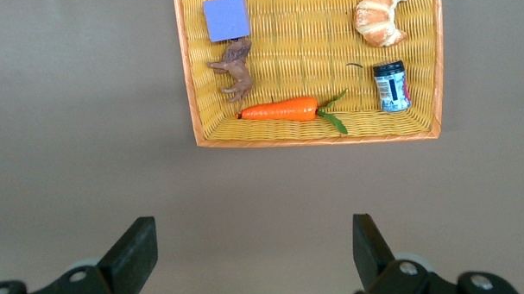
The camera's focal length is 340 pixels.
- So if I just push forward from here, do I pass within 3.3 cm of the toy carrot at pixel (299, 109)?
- Nope
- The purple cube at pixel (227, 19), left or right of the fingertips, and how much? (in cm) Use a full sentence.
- The horizontal offset in the image from the tool tip to the purple cube at pixel (227, 19) is 6.2 cm to the left.
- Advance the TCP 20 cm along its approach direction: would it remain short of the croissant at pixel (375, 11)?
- Yep
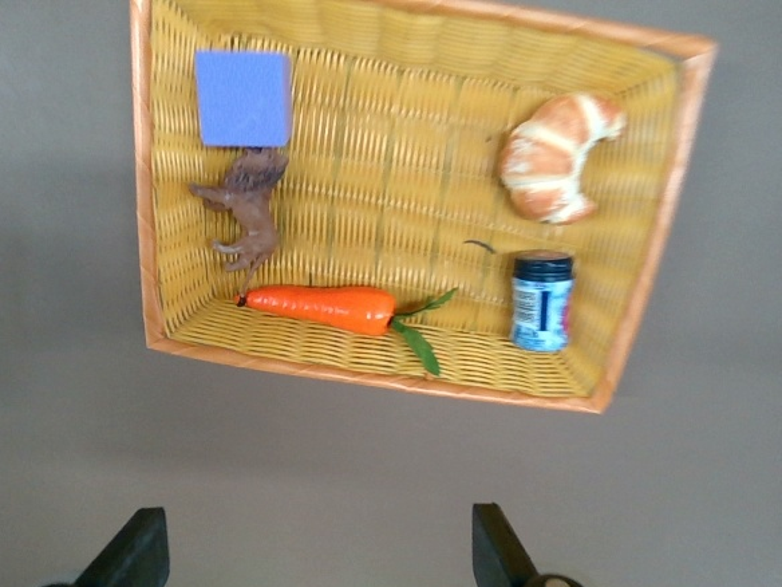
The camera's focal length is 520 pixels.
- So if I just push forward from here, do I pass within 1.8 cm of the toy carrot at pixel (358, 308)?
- Nope
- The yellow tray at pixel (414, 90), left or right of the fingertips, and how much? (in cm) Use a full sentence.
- The horizontal offset in the image from the tool tip to the yellow tray at pixel (414, 90) is 6.0 cm to the right.
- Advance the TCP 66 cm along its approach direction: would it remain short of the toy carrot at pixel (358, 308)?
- Nope
